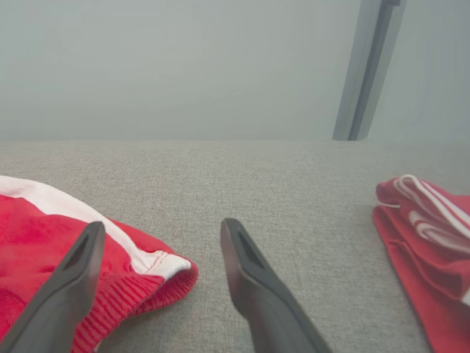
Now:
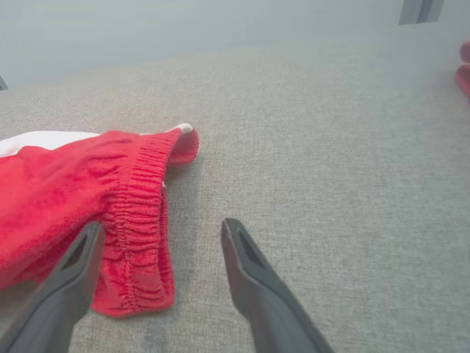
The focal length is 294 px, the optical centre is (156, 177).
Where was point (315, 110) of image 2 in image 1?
hidden
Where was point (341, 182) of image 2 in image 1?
[234, 347]
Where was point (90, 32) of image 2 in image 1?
[49, 97]
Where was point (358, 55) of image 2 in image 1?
[283, 172]
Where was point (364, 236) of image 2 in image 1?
out of view
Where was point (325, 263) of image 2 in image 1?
out of view
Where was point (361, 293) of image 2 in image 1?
out of view
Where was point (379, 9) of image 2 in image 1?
[319, 115]
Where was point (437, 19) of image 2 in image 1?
[370, 129]
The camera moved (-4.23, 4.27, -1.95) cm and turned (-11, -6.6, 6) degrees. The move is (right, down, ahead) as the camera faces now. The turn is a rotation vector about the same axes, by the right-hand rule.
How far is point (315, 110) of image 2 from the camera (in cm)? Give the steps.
Match in image 1: hidden, so can't triangulate
Estimated depth ≈ 20.6 cm
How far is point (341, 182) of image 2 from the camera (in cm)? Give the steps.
Match in image 1: (234, 347)
Lens distortion: small
Corrected for the turn = (234, 347) rotated by (11, 6.6, -6) degrees = (277, 273)
Parallax in y = 273 - 182 = 91 px
Pixels from centre = 273 - 177 = 96 px
Depth = (focal length × move down - pixels from centre × move ahead) / parallax = (294 × 4.27 - 96 × (-1.95)) / 91 = (1255.38 - (-187.2)) / 91 = 1442.58 / 91 = 15.9 cm
